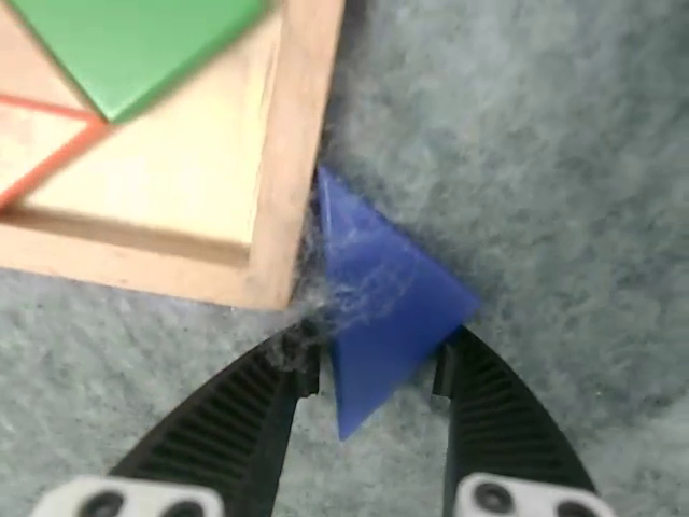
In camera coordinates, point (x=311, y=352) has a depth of 11.2 cm.
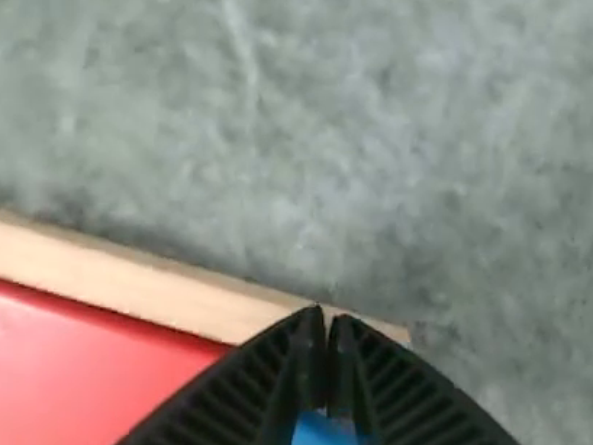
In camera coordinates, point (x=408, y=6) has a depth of 12.4 cm.
